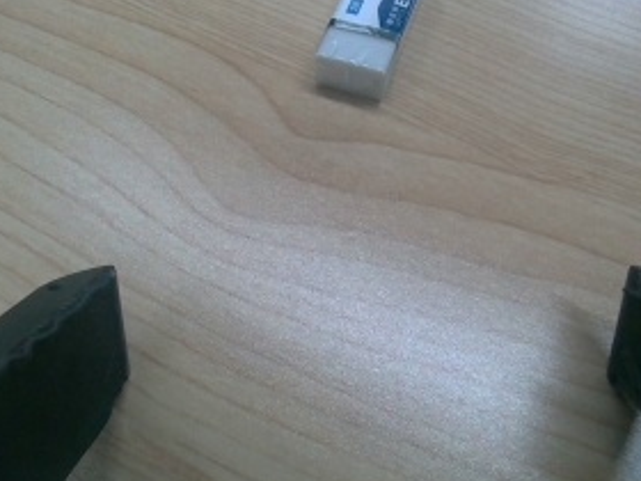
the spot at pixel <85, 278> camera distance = 7.7 cm
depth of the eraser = 11.8 cm
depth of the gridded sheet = Not in view
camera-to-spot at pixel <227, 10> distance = 13.6 cm
